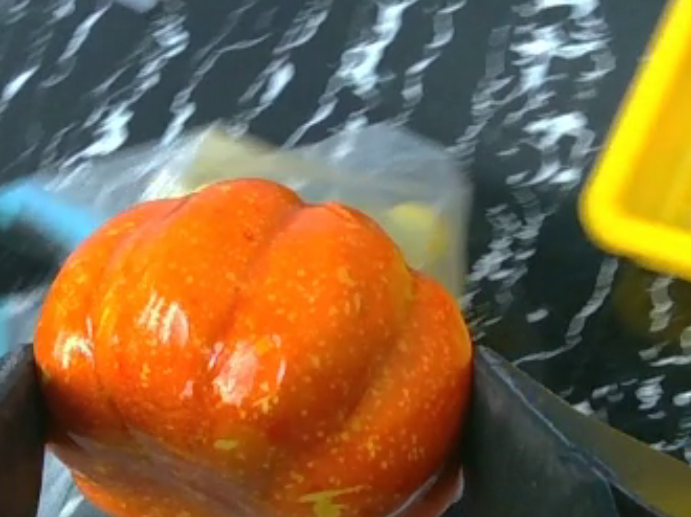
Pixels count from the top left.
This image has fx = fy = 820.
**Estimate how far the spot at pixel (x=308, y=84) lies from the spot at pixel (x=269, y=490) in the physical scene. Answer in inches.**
16.3 in

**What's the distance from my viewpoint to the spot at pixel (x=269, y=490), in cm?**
12.0 cm

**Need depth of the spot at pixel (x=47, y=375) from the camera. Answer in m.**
0.129 m

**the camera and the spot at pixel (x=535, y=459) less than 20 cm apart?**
yep

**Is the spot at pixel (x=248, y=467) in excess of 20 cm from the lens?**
nope

